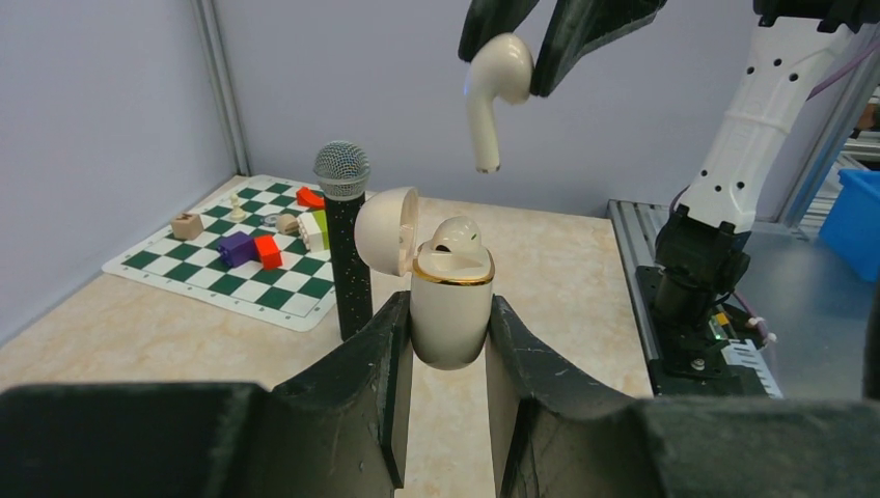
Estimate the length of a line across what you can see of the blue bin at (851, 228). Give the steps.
Actual size ~ 14.1 cm
Opposite edges: (849, 170), (849, 264)
Size in pixels = 264 - 170 = 94 px
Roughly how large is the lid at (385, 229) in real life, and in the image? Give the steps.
Actual size ~ 2.1 cm
Opposite edges: (382, 272), (388, 191)
Size in pixels = sqrt((388 - 382)**2 + (272 - 191)**2) = 81 px
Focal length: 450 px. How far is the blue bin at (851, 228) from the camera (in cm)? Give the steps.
Distance = focal length * actual size / size in pixels = 450 * 14.1 / 94 = 67.5 cm
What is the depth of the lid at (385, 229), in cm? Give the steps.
Distance = focal length * actual size / size in pixels = 450 * 2.1 / 81 = 11.7 cm
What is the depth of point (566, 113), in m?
0.756
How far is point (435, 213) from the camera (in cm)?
77.4
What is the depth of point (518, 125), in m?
0.780
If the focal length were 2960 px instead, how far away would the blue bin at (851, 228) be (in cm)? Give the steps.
Distance = focal length * actual size / size in pixels = 2960 * 14.1 / 94 = 444.0 cm
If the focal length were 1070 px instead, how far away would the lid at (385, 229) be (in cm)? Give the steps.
Distance = focal length * actual size / size in pixels = 1070 * 2.1 / 81 = 27.7 cm
